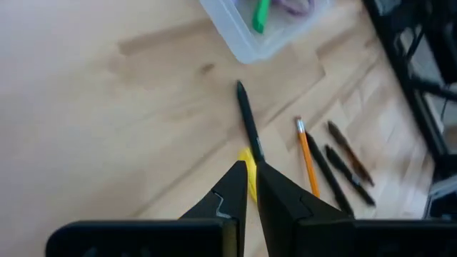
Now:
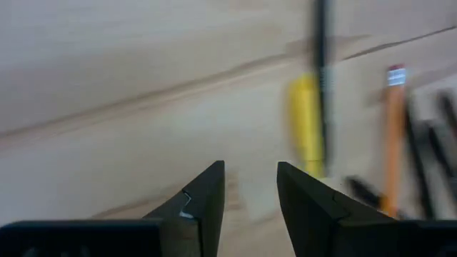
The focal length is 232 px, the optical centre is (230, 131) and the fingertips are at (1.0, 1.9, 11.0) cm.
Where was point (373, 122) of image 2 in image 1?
[296, 159]
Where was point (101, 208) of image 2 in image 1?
out of view
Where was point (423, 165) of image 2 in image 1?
[332, 174]
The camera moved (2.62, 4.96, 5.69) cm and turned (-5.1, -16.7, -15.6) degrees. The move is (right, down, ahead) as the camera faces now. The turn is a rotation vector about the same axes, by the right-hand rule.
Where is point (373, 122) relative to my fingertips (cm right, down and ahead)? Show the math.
Same point in image 1: (296, 159)
Lens distortion: small
Corrected for the turn = (296, 159) rotated by (5.1, 16.7, 15.6) degrees = (367, 169)
Shift in y = 169 − 122 = 47 px
Pixels from centre = 169 − 131 = 38 px
Depth = (focal length × move down − pixels from centre × move ahead) / shift = (232 × 4.96 − 38 × 5.69) / 47 = (1150.72 − 216.22) / 47 = 934.5 / 47 = 19.9 cm
Right of the camera = (x − centre x) × depth / focal length = (373 − 230) × 19.9 / 232 = 12.3 cm
Down from the camera = (y − centre y) × depth / focal length = (122 − 131) × 19.9 / 232 = -0.8 cm
Offset = (right, down, depth) − fingertips = (12.3, -0.8, 19.9) − (1.0, 1.9, 11.0) = (11.3, -2.7, 8.9) cm
Between the fingers? no
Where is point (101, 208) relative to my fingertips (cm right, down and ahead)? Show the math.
Same point in image 1: out of view, so can't triangulate
Depth ≈ 13.0 cm
Right of the camera = (x − centre x) × depth / focal length = (101 − 230) × 13.0 / 232 = -7.2 cm
Down from the camera = (y − centre y) × depth / focal length = (208 − 131) × 13.0 / 232 = 4.3 cm
Offset = (right, down, depth) − fingertips = (-7.2, 4.3, 13.0) − (1.0, 1.9, 11.0) = (-8.2, 2.4, 2.0) cm
Between the fingers? no
